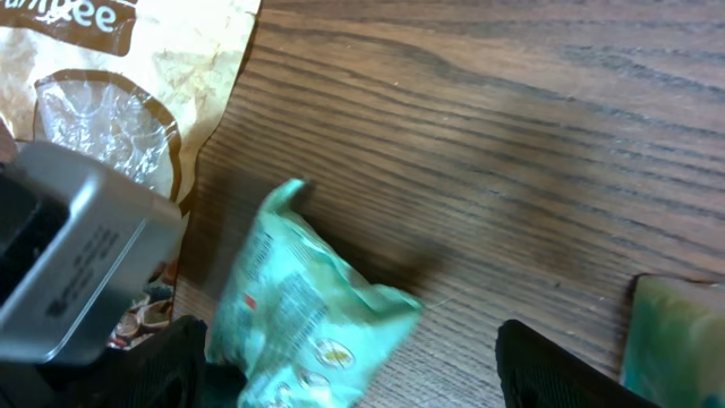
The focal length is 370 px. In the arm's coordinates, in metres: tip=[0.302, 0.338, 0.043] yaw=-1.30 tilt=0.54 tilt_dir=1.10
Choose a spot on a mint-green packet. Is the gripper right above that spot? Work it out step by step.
Mint-green packet: at (310, 326)
Where the gripper would land: (394, 301)
Gap right in the image ≈ -0.025 m
Gap up in the image ≈ -0.010 m
Image right, in the arm's axes = (cos(yaw), sin(yaw)) = (cos(-1.30), sin(-1.30)) = (0.267, -0.964)
Image up, in the arm's axes = (-sin(yaw), cos(yaw)) = (0.964, 0.267)
Move = gap right × image right + gap up × image up = -0.025 × (0.267, -0.964) + (-0.010) × (0.964, 0.267) = (-0.016, 0.021) m
New position = tip + move = (0.302, 0.338) + (-0.016, 0.021) = (0.286, 0.359) m
Length of the move = √((-0.016)² + 0.021²) = 0.026 m
Lined up (within 0.02 m)? 0.026 ≥ 0.02, so no
